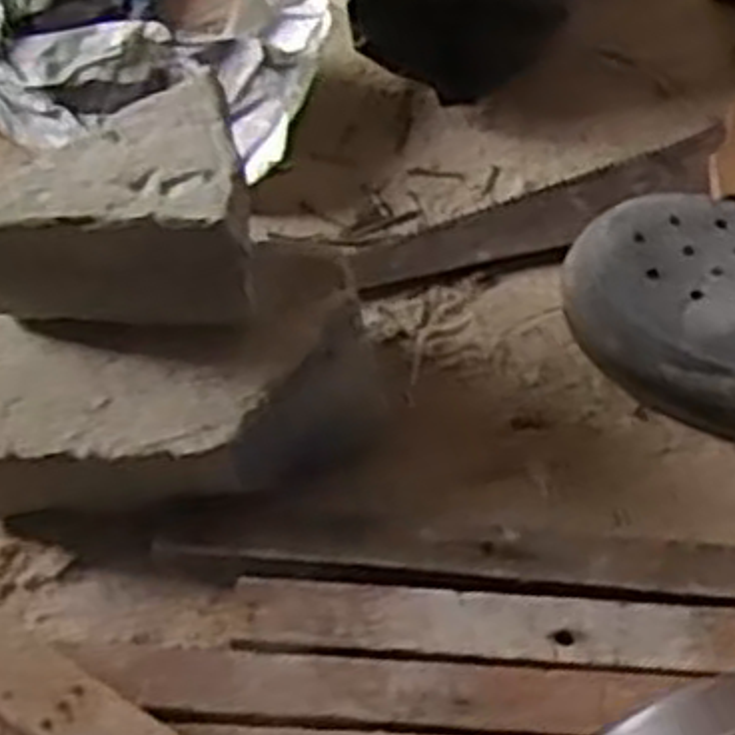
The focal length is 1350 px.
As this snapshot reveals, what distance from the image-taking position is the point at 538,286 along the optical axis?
2.404 ft

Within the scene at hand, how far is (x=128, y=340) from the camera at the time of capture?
650 mm

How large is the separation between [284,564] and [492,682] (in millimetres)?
110

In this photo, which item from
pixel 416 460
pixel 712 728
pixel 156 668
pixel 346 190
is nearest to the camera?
pixel 712 728

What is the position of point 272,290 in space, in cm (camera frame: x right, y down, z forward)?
(-4.4, -3.6, 63.9)

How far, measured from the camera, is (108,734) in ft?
1.721

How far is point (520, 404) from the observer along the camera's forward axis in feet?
2.266

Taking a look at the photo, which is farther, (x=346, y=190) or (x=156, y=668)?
(x=346, y=190)

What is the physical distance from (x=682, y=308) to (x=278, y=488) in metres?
0.212

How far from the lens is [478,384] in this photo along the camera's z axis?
706 millimetres

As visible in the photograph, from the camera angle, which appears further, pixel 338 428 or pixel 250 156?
pixel 250 156

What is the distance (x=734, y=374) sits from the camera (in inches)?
24.23

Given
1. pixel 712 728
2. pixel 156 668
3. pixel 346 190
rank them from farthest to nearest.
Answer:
pixel 346 190, pixel 156 668, pixel 712 728

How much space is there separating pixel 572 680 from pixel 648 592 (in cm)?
5.3

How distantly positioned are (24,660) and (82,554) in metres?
0.121

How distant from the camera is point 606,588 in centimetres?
60.1

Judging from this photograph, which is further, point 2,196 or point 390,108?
point 390,108

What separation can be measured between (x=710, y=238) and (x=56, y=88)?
0.411m

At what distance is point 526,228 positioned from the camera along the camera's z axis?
0.747 metres

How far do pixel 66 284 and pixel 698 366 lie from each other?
11.65 inches

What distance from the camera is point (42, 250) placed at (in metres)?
0.618

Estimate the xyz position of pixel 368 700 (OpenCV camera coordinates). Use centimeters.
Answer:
(0.1, 14.0, 58.4)

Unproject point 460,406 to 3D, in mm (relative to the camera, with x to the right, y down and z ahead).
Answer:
(48, 20, 689)
